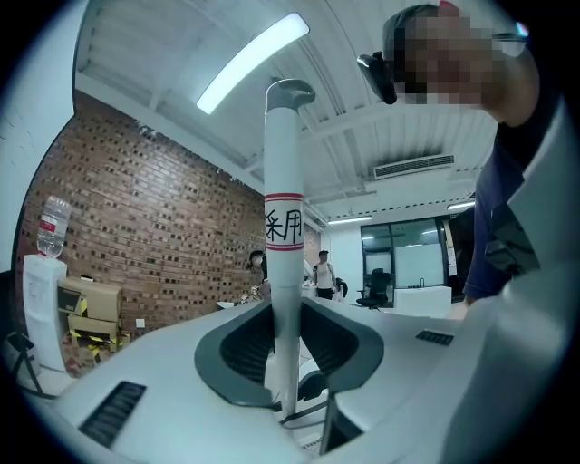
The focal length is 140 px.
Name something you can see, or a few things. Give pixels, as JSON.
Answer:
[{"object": "brick wall", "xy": [135, 245]}, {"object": "person", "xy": [323, 272]}]

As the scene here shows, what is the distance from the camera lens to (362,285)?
3.35 meters

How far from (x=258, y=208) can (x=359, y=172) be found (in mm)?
1886

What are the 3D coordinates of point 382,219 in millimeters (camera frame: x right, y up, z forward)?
(2781, 219, 3429)

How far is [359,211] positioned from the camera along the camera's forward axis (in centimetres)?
347.8

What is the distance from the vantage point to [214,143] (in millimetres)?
1667

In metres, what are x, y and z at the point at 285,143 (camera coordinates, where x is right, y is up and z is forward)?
(0.000, 0.056, 0.083)

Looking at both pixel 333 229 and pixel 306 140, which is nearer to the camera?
pixel 306 140

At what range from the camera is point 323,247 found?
4179 millimetres

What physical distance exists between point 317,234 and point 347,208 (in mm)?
1205

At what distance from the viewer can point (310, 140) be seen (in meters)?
1.54

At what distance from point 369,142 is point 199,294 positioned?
294.7cm

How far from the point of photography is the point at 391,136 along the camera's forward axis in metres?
1.37

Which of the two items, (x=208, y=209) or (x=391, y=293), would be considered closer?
(x=208, y=209)

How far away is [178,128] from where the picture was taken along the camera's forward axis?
48.01 inches

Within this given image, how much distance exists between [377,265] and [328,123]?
3649 mm

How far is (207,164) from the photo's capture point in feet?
5.21
